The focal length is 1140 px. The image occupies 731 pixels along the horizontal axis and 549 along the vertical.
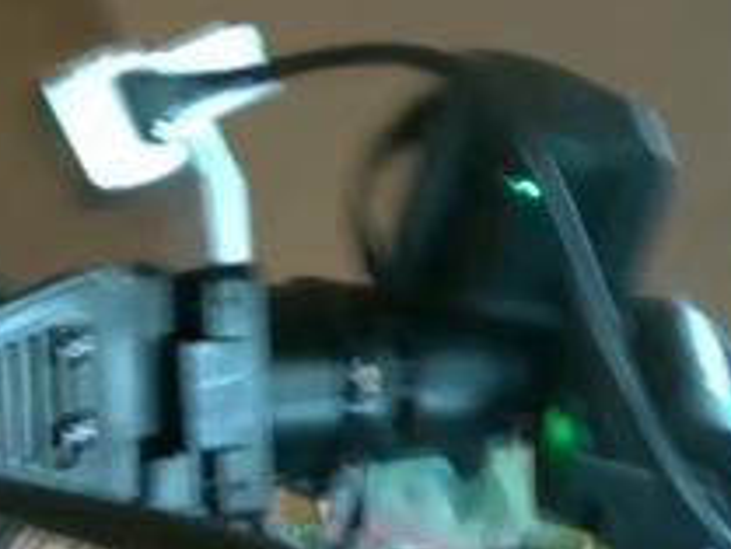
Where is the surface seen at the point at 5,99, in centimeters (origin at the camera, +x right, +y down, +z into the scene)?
(-23.7, -11.5, 75.1)

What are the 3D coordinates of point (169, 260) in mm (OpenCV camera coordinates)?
(-159, -12, 927)

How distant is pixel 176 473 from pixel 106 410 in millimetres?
23

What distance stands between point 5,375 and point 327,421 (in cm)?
8.2

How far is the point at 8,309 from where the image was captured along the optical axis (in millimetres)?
275

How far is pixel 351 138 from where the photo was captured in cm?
95.9

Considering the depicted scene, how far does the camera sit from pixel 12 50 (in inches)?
30.59

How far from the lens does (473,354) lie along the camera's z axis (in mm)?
319

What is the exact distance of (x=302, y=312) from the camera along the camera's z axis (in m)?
0.309

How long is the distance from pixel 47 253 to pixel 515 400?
0.498m

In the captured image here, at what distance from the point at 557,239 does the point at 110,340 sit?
11.6 centimetres

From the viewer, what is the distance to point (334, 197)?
98.0 centimetres

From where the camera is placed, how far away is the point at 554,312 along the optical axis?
31.4cm

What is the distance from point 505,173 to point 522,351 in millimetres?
60

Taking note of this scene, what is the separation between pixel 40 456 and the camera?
0.895ft

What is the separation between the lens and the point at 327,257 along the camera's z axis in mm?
999

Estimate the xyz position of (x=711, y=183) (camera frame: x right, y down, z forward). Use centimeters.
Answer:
(28.7, -7.6, 93.3)
